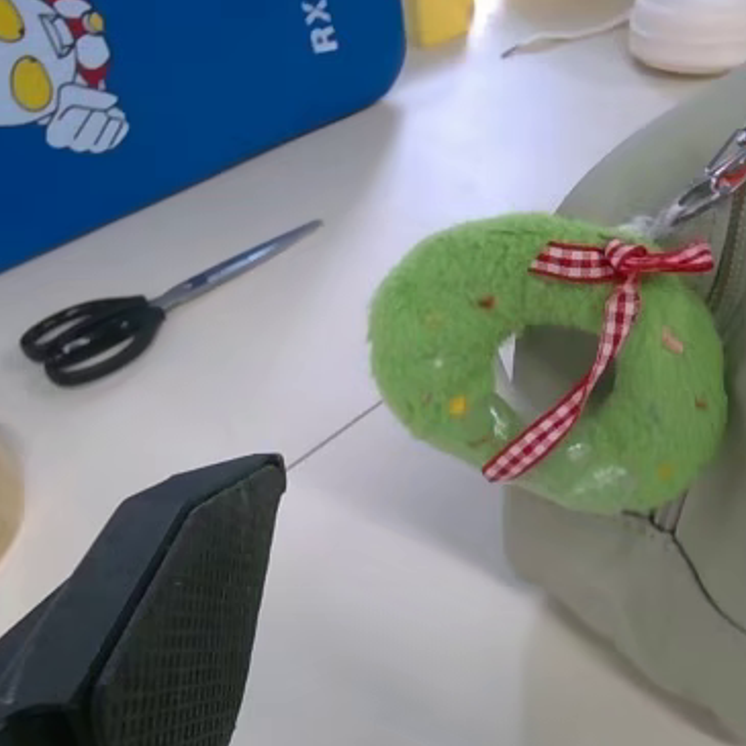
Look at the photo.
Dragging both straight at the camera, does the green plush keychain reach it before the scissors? yes
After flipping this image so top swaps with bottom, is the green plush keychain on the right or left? right
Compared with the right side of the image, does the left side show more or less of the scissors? more
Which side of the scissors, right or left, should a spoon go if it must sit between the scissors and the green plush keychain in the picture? right
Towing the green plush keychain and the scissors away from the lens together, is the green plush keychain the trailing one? yes
